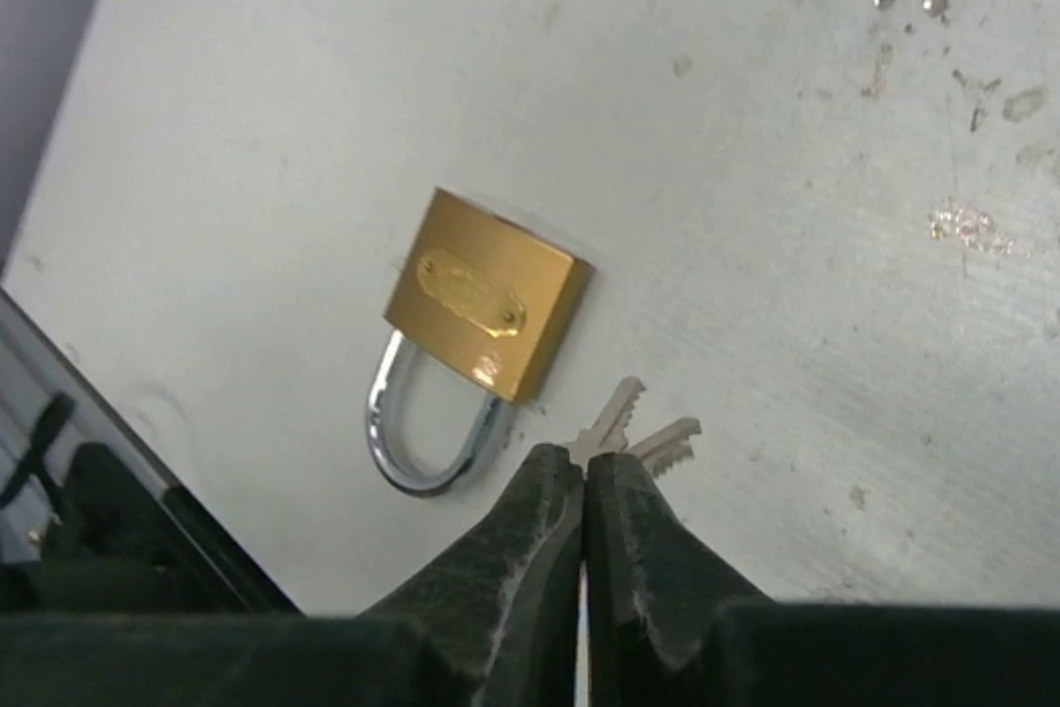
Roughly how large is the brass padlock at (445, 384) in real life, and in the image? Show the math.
True size ≈ 10.0 cm
Opposite edges: (400, 488), (516, 225)
Apparent size = √((516 − 400)² + (488 − 225)²) = 287 px
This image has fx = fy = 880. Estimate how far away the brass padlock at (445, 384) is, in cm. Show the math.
Distance = focal length × true size ÷ apparent size = 880 × 10.0 ÷ 287 = 30.7 cm
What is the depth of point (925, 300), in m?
0.225
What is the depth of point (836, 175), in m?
0.241
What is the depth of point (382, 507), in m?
0.323
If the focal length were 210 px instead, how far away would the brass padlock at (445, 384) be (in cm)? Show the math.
Distance = focal length × true size ÷ apparent size = 210 × 10.0 ÷ 287 = 7.3 cm
